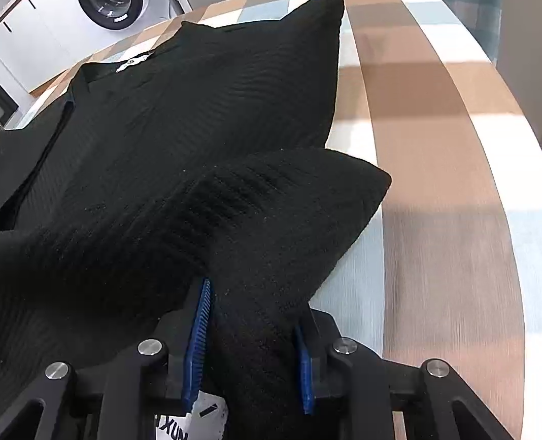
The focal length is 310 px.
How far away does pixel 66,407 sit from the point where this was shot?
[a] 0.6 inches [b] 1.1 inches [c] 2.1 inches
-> c
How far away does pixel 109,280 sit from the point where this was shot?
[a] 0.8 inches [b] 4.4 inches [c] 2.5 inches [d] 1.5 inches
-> b
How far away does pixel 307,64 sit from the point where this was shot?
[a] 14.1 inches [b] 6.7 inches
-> b
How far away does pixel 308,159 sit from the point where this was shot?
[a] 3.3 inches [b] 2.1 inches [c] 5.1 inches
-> c
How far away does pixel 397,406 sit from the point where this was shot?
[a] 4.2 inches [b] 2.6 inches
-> b
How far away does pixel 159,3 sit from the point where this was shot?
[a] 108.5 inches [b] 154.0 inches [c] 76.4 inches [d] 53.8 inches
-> d
